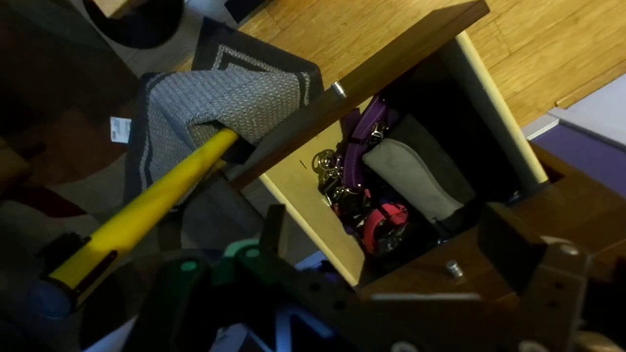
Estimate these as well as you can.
Can you tell whether the grey pouch is broader than 20 centimetres? -> nope
What's nearer the camera in this picture, the grey pouch or the drawer located at [305, 136]? Reply in plain English. -> For the grey pouch versus the drawer located at [305, 136], closer to the camera is the drawer.
Give me a length estimate for the grey pouch. Reply in plain English. -> Based on the photo, the length of the grey pouch is estimated at 18.1 centimetres.
Distance of the red strap from the lens? Reply in plain English. -> The depth at the red strap is 58.7 centimetres.
